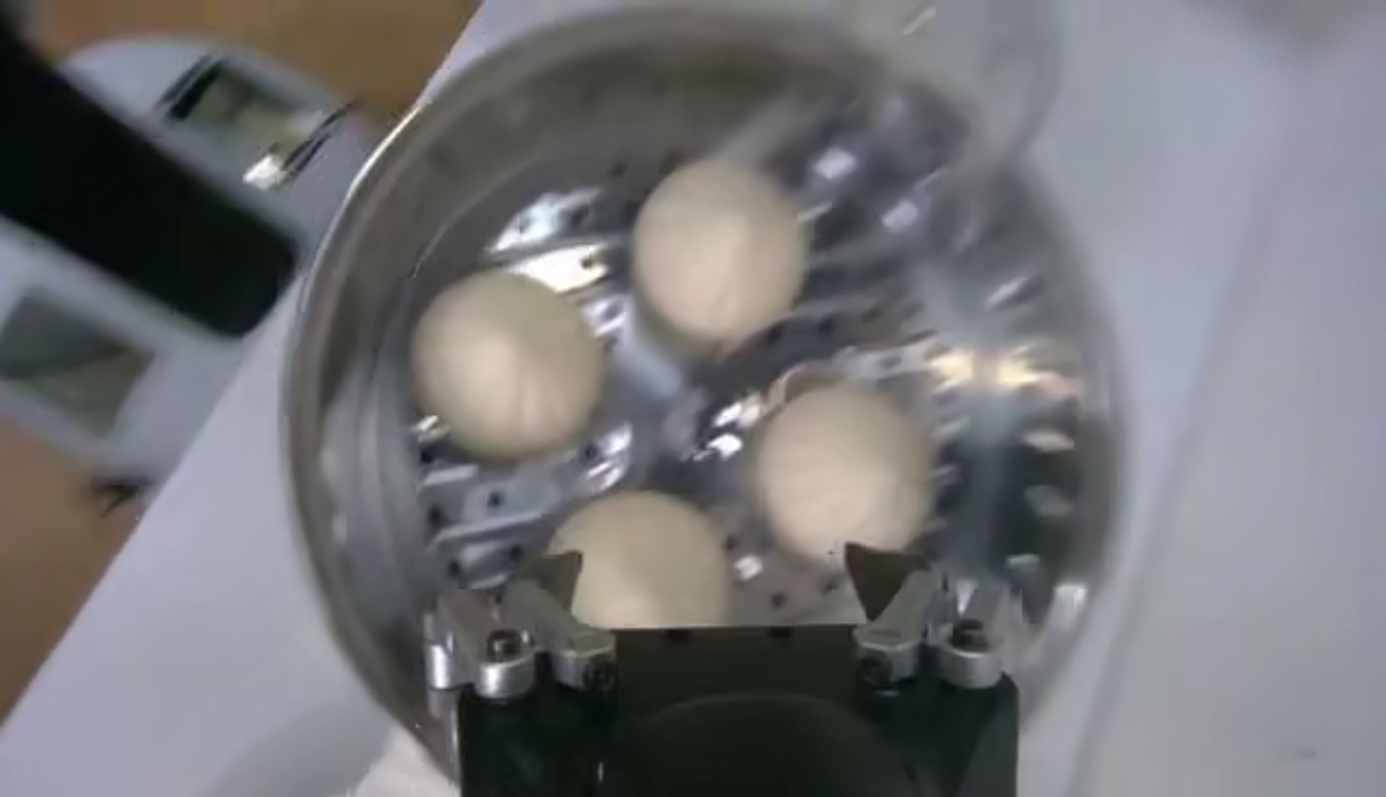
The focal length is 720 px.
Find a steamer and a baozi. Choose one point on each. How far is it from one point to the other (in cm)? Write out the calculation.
Steamer: at (371, 328), depth ≈ 27.5 cm
Baozi: at (503, 360), depth ≈ 26.1 cm
Difference in the image plane ≈ 5.7 cm
Depth difference = 27.5 − 26.1 = 1.4 cm
Distance = √(difference in the image plane² + depth difference²) = √(5.7² + 1.4²) = 5.9 cm
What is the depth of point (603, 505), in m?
0.290
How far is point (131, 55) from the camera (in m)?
0.962
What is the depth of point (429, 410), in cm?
27.5
